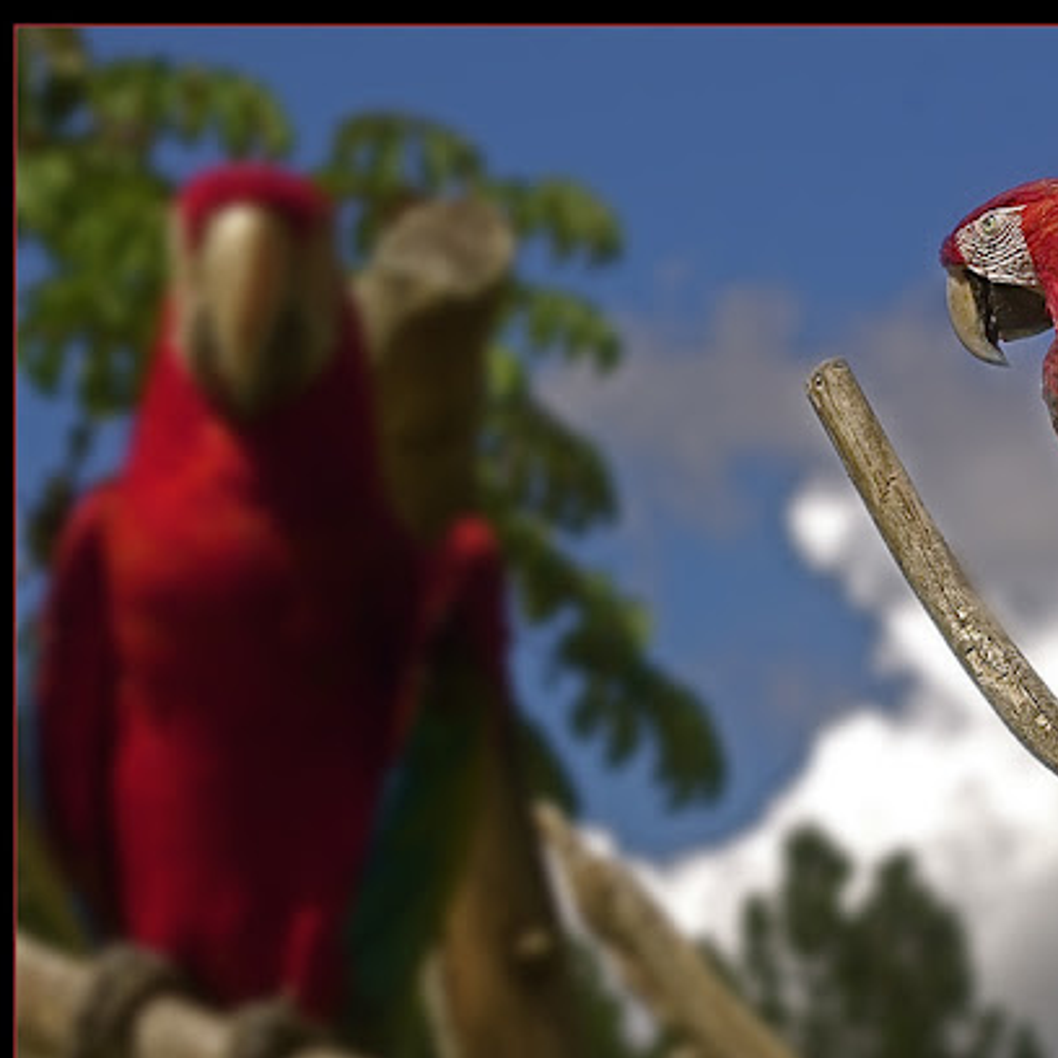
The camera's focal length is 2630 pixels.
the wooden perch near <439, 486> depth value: 1.665 meters
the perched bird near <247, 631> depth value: 1.611 meters
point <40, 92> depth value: 2.051 meters
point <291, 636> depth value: 1.617 meters
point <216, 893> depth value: 1.620 meters
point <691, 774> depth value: 2.180 meters
